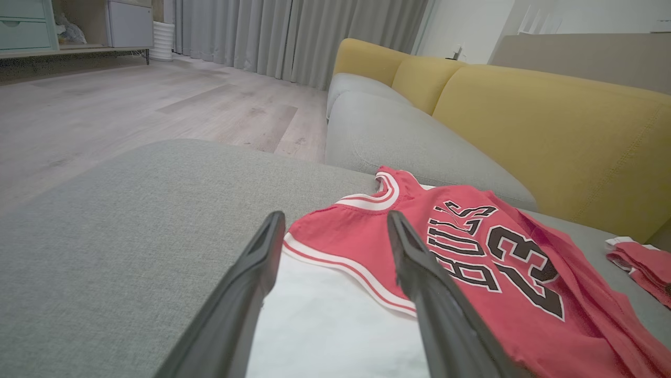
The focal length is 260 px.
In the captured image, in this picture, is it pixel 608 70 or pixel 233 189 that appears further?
pixel 608 70

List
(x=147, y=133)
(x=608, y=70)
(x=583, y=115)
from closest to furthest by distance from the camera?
1. (x=583, y=115)
2. (x=608, y=70)
3. (x=147, y=133)

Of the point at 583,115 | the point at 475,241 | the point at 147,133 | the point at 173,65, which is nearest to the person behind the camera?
the point at 475,241

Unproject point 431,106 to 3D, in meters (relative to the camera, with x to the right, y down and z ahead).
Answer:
(0.617, -0.600, 1.637)

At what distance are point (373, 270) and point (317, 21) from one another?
3692 millimetres

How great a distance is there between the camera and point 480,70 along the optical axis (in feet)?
4.105

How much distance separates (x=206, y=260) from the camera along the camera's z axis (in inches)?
8.05

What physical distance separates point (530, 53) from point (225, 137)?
167.6 cm

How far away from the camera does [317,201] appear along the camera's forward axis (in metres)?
0.314

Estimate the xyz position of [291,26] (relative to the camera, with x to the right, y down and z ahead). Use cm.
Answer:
(-54.9, -215.8, 313.6)

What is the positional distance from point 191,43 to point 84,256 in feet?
12.963

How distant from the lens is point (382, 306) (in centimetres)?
19.5

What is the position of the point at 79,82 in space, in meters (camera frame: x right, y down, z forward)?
(-1.623, -0.749, 1.536)

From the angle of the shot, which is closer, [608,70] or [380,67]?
[608,70]

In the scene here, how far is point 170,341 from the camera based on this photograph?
0.497 ft

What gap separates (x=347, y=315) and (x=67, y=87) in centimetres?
213.5

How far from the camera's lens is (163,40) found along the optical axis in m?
2.498

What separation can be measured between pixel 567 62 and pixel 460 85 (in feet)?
1.474

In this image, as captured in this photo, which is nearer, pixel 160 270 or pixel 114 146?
pixel 160 270

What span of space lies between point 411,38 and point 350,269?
385.3 cm

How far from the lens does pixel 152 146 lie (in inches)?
14.97

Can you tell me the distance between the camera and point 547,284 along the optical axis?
26.9 cm

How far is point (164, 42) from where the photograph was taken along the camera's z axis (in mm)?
2516
